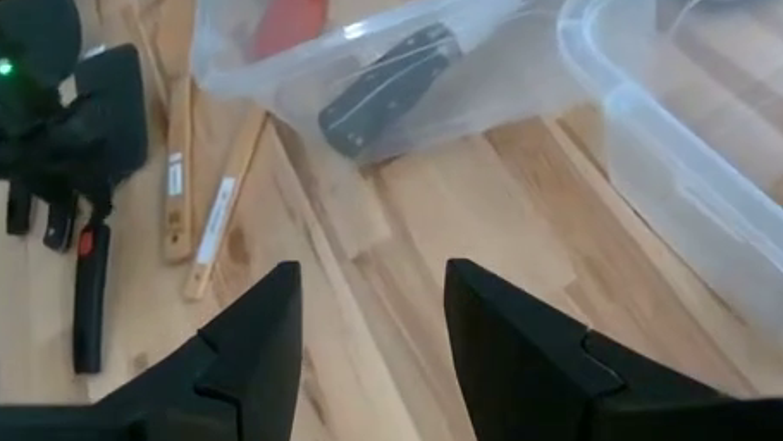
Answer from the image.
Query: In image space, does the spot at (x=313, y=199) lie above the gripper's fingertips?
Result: yes
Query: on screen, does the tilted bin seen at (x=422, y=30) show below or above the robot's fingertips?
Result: above
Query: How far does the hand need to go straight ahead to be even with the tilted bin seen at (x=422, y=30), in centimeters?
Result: ~18.3 cm
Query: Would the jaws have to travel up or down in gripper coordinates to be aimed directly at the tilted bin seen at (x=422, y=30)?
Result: up
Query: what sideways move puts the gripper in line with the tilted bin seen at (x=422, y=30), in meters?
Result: right by 0.035 m
